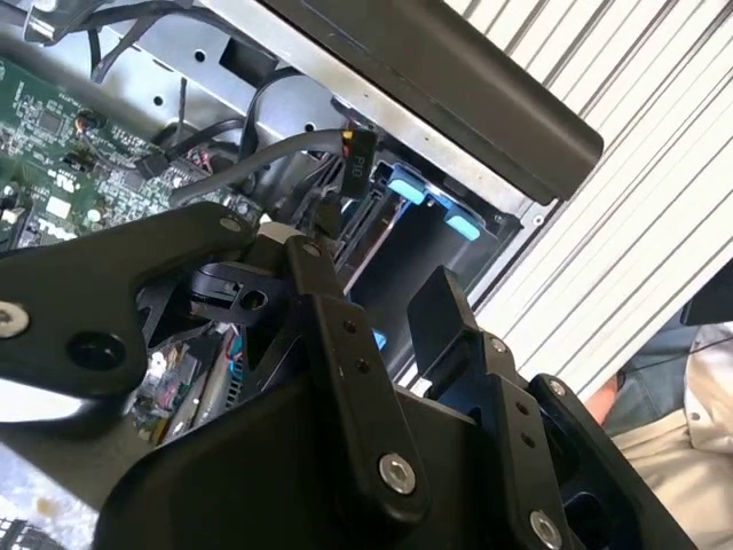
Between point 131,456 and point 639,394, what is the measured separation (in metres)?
0.790

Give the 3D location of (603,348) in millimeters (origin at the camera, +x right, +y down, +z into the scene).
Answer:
(235, 74, 444)

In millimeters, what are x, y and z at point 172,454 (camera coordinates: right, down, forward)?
(-25, 24, 59)

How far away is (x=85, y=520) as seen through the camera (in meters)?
0.054

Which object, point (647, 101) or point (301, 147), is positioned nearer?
point (301, 147)

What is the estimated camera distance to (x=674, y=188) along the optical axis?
377 millimetres

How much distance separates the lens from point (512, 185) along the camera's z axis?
187 mm

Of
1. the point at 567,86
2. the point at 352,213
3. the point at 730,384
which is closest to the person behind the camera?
the point at 352,213

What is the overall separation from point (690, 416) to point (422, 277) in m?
0.636

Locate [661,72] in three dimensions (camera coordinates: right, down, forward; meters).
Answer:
(0.222, -0.151, 0.336)

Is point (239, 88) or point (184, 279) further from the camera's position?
point (239, 88)

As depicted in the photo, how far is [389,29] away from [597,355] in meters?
0.402

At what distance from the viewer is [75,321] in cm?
6.3

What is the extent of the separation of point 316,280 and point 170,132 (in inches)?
10.27

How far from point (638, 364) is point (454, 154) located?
67.8cm

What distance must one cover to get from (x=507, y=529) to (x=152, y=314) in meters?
0.071

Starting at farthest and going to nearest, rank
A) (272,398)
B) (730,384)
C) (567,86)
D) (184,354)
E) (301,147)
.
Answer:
1. (730,384)
2. (567,86)
3. (184,354)
4. (301,147)
5. (272,398)

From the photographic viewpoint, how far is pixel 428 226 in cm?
28.9

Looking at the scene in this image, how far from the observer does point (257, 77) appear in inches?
8.87

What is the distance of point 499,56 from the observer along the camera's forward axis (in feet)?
0.553

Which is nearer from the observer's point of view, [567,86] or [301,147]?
[301,147]

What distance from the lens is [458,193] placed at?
19.4 centimetres

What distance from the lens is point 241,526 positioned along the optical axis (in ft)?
0.181
